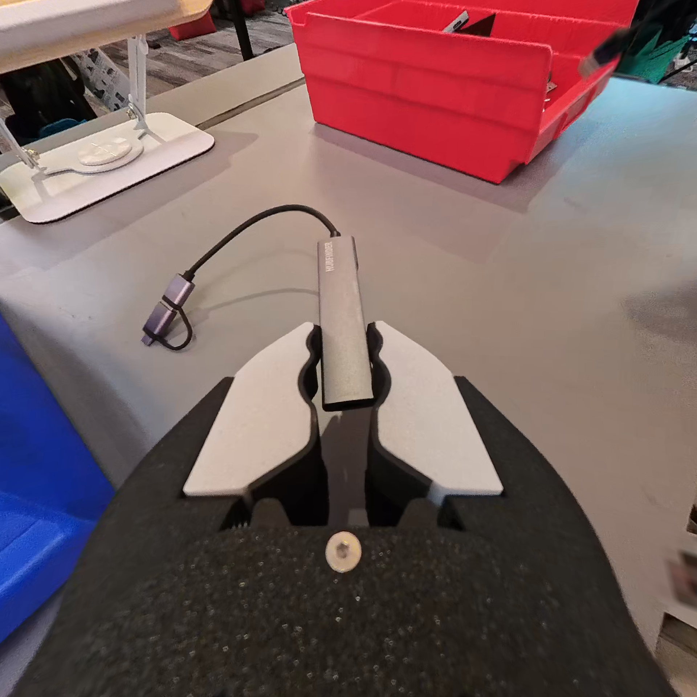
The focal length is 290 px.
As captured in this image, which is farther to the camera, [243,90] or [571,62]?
[243,90]

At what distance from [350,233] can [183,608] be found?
0.271 meters

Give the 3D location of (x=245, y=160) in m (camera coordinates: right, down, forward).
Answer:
(-0.124, -0.225, 0.351)

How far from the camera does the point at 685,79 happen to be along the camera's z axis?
1.913 metres

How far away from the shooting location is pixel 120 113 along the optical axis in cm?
44.4

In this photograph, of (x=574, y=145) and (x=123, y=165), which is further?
(x=123, y=165)

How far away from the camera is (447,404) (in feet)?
0.273

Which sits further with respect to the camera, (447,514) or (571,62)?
(571,62)

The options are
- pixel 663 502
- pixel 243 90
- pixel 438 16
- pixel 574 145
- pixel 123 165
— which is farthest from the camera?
pixel 243 90

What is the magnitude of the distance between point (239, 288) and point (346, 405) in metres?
0.170

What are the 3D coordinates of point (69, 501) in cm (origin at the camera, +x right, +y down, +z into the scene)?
(-11.2, 6.2, 11.8)

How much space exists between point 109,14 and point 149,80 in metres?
3.352

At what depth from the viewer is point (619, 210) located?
10.47 inches

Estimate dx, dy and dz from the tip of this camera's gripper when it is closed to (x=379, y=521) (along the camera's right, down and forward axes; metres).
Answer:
(0.017, 0.098, 0.006)

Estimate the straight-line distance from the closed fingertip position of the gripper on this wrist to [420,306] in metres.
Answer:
0.098

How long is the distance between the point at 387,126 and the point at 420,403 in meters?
0.360

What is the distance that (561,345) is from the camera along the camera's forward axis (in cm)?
19.7

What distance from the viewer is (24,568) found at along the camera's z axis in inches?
4.06

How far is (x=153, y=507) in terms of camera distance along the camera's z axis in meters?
0.059

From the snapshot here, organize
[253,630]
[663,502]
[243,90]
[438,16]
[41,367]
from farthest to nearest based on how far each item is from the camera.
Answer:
[243,90] > [438,16] > [41,367] > [663,502] > [253,630]

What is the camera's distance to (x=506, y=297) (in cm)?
22.1

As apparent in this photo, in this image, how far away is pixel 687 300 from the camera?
210 mm

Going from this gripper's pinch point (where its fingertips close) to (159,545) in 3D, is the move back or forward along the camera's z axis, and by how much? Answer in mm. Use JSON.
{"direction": "back", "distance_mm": 90}

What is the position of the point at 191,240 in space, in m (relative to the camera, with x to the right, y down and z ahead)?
(-0.149, -0.102, 0.277)

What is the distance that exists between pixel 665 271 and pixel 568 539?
28.2 centimetres

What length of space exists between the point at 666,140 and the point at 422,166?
27.3cm

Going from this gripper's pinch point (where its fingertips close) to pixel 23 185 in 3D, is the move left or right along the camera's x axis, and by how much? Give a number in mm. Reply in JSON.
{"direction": "left", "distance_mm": 373}
